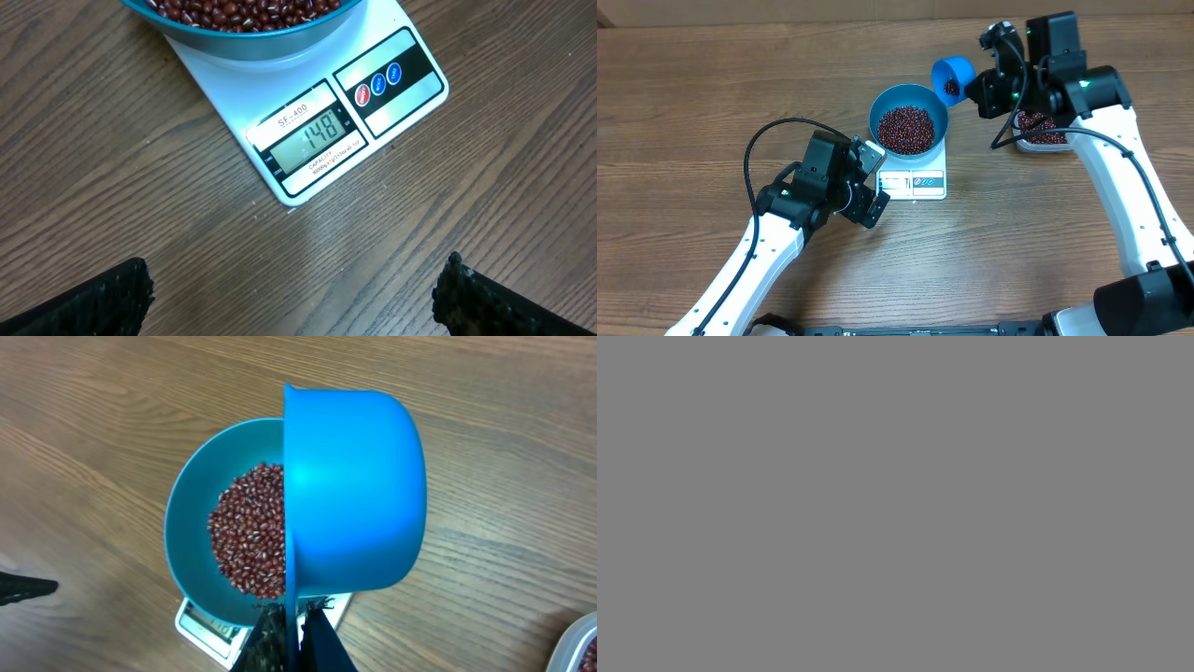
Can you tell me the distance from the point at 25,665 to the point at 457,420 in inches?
22.68

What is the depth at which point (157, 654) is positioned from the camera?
0.375 metres

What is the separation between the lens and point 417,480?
0.093 metres

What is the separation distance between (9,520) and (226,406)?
360 millimetres

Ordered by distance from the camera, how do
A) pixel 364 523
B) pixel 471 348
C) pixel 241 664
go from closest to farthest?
pixel 241 664, pixel 364 523, pixel 471 348

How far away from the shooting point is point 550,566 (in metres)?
0.288

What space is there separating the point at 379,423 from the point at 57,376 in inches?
24.67

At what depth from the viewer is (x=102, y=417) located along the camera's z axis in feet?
1.594

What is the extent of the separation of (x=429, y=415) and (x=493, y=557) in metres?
0.153

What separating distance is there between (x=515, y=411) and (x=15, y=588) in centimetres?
45.7

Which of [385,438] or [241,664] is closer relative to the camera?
[241,664]

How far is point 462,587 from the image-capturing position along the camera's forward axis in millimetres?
304

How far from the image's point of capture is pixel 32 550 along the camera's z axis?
0.464 meters

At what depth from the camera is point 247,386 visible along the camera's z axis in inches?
16.76

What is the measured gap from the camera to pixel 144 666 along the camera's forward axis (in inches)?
14.80

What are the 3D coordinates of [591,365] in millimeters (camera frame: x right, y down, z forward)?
(279, -131, 315)

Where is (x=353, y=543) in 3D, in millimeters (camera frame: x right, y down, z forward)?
(14, 10, 89)

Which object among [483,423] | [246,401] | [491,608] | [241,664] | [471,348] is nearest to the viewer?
[241,664]

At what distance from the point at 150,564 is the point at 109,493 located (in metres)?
0.121

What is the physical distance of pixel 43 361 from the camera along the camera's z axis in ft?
1.827

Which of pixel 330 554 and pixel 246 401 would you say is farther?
pixel 246 401

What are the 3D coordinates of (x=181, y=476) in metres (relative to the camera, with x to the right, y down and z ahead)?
(-0.101, -0.024, 0.295)

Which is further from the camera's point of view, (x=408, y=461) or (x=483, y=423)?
(x=483, y=423)
